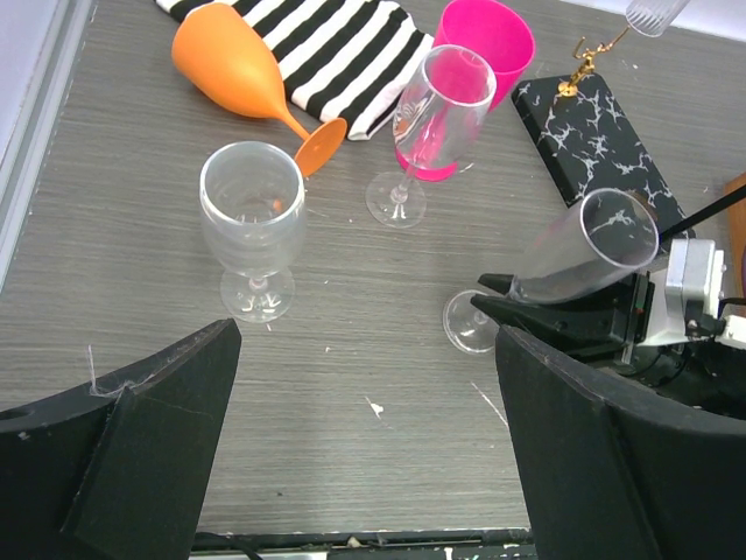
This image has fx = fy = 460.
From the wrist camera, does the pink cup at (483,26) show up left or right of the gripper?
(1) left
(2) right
2
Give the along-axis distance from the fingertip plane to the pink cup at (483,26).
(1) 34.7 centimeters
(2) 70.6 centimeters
1
